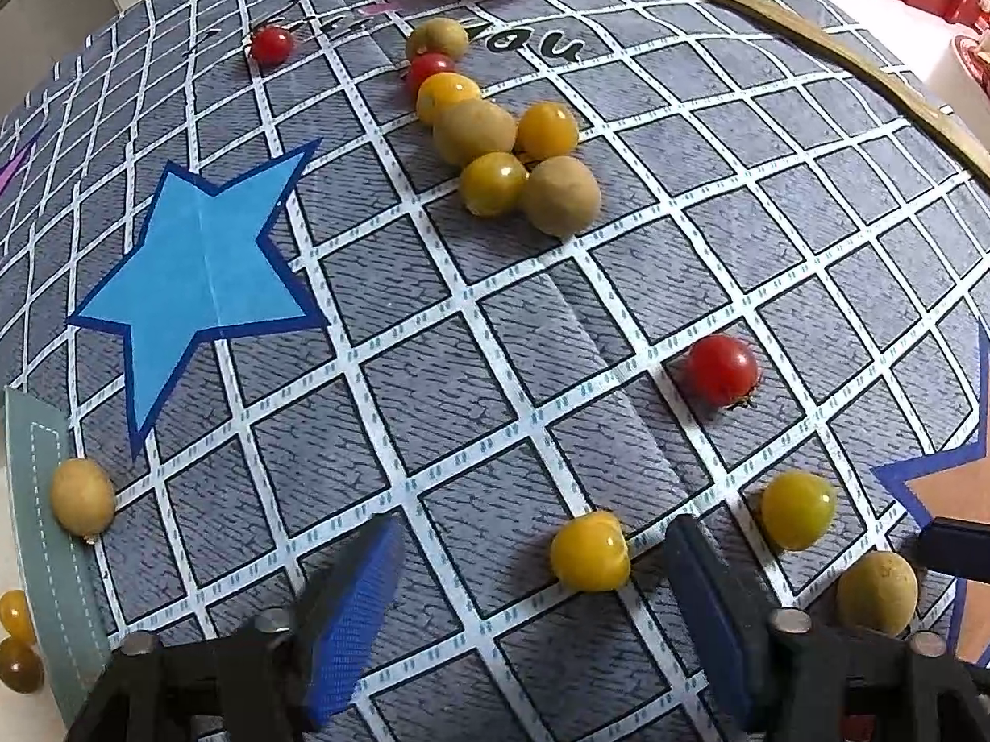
Determine the physical width of the yellow cherry tomato at <588, 553>. Measure in meters. Answer: 0.018 m
What's the depth of the red cherry tomato at <721, 363> in this frame? Measure in meters. Answer: 0.127 m
